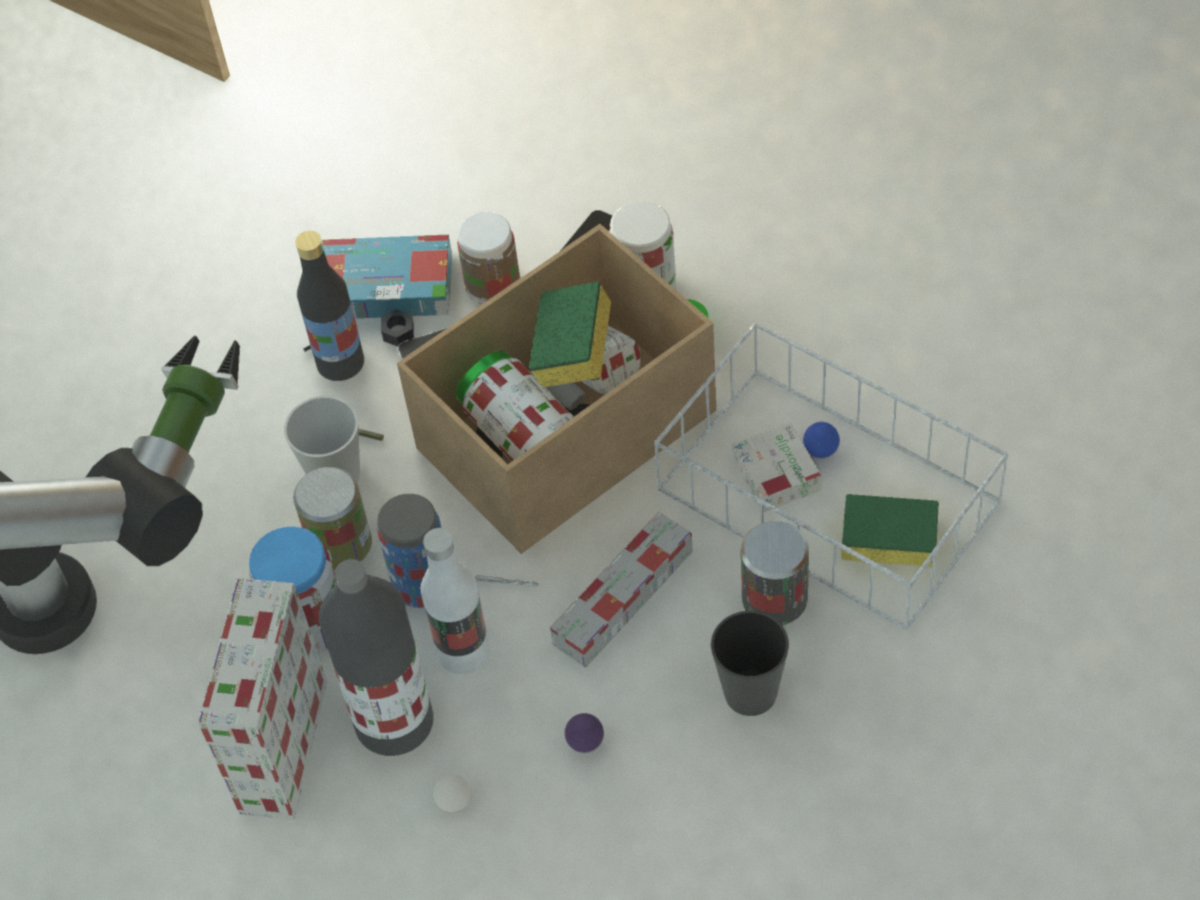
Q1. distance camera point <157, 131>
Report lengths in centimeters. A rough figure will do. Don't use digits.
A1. Two hundred ninety-nine centimetres

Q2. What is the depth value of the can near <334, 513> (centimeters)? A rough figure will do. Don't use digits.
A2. Two hundred forty-nine centimetres

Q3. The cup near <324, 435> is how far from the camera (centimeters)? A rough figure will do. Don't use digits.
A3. Two hundred sixty-four centimetres

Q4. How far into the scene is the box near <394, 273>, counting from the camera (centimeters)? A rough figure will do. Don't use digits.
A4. Two hundred seventy-eight centimetres

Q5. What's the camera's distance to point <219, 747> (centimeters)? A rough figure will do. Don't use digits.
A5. Two hundred twenty-eight centimetres

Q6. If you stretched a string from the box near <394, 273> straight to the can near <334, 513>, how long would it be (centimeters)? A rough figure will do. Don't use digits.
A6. Forty-one centimetres

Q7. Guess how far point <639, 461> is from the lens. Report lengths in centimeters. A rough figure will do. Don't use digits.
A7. Two hundred sixty-two centimetres

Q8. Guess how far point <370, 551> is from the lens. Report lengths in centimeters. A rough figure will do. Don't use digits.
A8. Two hundred fifty-nine centimetres

